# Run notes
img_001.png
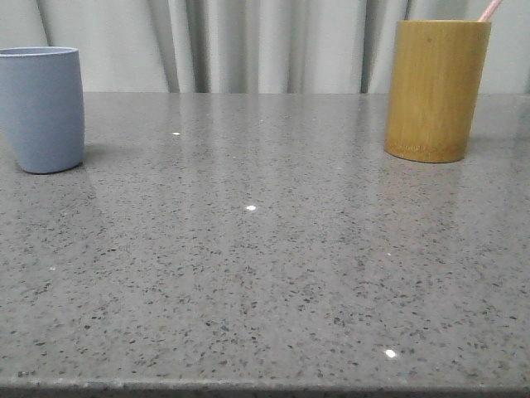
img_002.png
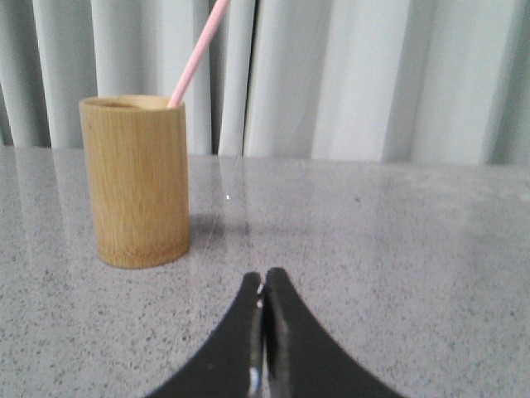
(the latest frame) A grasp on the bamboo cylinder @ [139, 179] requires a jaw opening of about eight centimetres.
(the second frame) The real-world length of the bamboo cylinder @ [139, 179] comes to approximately fifteen centimetres.
